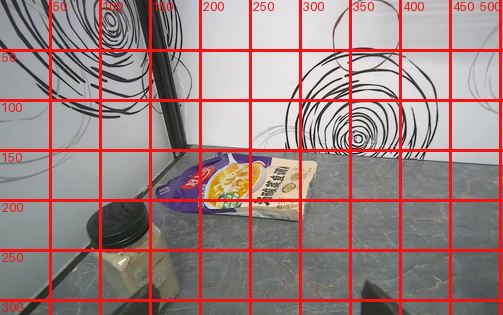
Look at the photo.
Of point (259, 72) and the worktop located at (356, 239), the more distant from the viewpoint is point (259, 72).
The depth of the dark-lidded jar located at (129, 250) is 6.7 inches.
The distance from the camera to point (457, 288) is 8.4 inches.
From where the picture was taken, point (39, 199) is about 11.5 inches away.
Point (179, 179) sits 15.5 inches from the camera.
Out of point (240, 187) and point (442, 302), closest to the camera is point (442, 302).
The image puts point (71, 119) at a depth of 13.0 inches.
